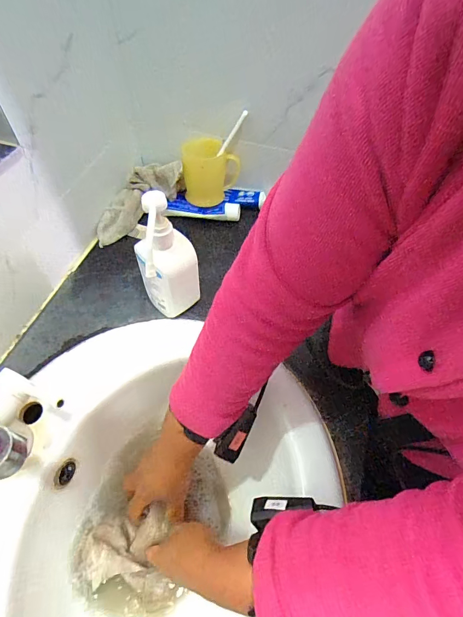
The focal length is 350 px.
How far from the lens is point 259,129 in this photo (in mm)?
603

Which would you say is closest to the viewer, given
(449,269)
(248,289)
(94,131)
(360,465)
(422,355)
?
(449,269)

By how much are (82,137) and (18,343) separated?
0.41 m

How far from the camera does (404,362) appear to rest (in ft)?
0.84

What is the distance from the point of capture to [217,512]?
1.635 feet

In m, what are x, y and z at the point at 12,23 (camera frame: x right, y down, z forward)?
(-0.309, -0.403, 0.499)

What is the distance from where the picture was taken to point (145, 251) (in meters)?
0.46

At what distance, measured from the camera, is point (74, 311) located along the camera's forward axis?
568 millimetres

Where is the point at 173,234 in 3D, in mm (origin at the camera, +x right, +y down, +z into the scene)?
(-75, -95, 458)

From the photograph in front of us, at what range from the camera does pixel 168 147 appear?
2.436 feet

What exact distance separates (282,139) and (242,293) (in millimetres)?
417

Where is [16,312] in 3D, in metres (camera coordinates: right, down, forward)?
(-0.323, 0.006, 0.531)

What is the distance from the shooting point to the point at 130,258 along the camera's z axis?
63.5 cm

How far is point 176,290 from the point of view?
19.65 inches

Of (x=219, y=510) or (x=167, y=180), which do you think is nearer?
(x=219, y=510)

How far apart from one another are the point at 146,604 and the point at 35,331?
398 mm

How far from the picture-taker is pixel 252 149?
2.068 ft

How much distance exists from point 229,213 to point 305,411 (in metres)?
0.39

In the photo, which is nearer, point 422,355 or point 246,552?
point 422,355

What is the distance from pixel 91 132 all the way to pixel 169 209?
203 mm

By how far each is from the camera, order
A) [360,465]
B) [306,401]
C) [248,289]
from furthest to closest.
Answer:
[306,401] > [360,465] > [248,289]

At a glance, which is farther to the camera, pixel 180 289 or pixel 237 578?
pixel 180 289

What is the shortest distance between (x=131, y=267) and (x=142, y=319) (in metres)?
0.11
